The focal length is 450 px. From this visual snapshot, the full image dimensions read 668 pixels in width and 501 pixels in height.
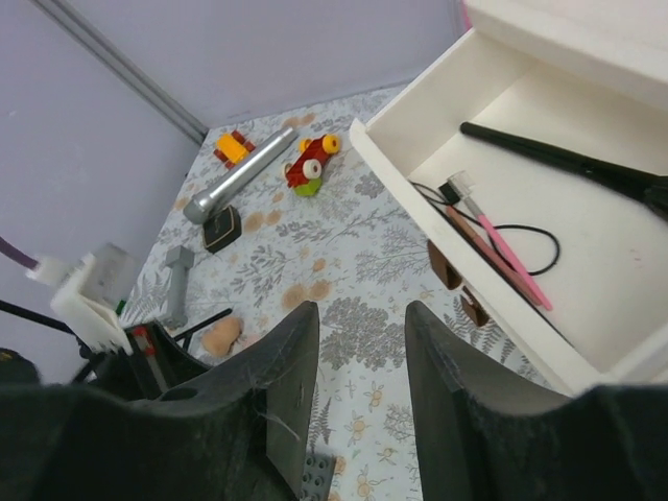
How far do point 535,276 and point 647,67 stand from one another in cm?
13.0

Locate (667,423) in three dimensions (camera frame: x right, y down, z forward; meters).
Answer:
(0.024, 0.012, 0.030)

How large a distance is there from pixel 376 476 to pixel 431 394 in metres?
0.396

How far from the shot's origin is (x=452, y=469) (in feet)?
0.224

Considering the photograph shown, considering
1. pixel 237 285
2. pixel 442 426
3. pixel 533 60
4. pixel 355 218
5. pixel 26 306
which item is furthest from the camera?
pixel 26 306

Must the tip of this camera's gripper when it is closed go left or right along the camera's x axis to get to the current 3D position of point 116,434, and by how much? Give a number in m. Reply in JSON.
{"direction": "left", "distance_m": 0.027}

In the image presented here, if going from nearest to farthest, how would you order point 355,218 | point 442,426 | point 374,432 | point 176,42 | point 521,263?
point 442,426 < point 521,263 < point 374,432 < point 355,218 < point 176,42

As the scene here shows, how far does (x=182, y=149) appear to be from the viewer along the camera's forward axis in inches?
38.65

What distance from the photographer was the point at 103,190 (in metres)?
0.843

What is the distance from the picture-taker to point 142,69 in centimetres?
87.8

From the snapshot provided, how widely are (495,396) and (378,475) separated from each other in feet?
1.351

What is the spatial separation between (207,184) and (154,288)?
21.6 centimetres

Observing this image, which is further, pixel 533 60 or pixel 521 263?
pixel 533 60

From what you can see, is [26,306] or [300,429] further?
[26,306]

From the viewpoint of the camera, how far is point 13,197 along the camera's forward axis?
72.6 cm

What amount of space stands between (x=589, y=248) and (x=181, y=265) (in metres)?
0.629

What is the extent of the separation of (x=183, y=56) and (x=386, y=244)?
0.533m

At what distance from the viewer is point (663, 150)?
0.864ft

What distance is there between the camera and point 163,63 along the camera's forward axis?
84.6 centimetres

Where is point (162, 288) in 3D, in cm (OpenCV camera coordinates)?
(-28.8, 6.4, 77.9)

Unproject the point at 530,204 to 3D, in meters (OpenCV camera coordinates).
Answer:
(0.137, -0.032, 0.305)

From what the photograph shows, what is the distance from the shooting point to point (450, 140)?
1.229 ft

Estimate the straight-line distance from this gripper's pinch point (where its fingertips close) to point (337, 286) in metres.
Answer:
0.427

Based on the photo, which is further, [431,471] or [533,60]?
[533,60]

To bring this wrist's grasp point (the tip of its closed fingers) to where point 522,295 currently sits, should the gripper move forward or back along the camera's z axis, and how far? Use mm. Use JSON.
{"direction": "forward", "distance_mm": 136}

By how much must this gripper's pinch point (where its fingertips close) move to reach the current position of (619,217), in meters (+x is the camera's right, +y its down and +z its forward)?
(0.167, -0.040, 0.117)

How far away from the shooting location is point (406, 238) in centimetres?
55.5
